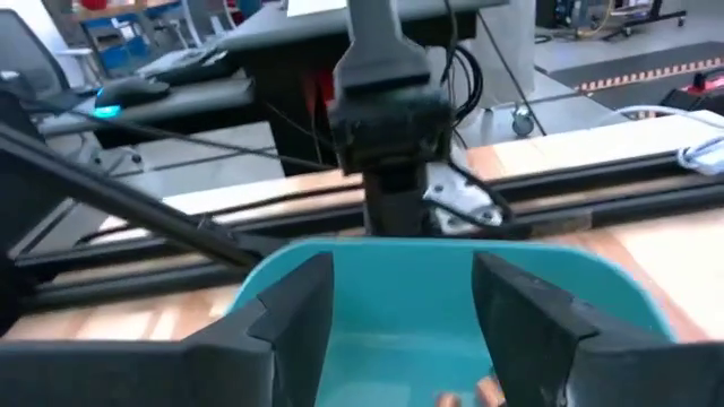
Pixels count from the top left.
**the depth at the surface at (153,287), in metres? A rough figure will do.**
That's 0.33m.

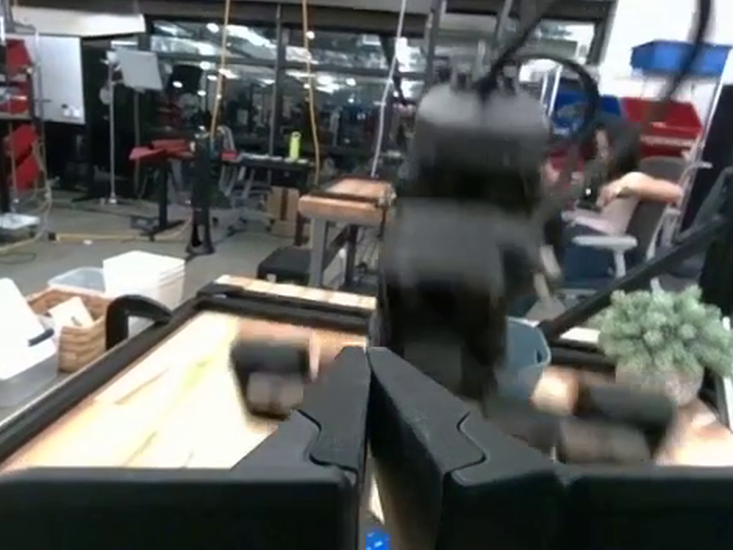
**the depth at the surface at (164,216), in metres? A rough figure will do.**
That's 4.53m.

